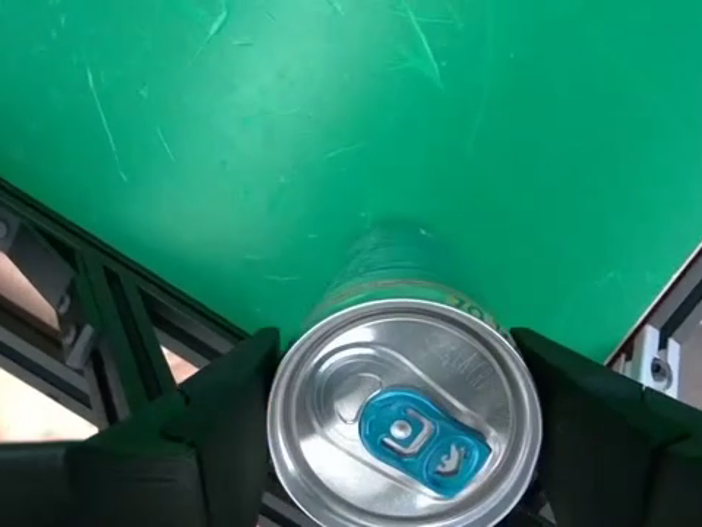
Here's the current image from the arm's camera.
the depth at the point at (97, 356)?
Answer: roughly 6.7 in
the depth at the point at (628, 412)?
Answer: roughly 2.7 in
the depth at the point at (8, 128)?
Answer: roughly 8.1 in
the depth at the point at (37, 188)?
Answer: roughly 8.4 in
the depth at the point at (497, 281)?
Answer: roughly 9.0 in
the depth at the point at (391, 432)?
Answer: roughly 3.6 in
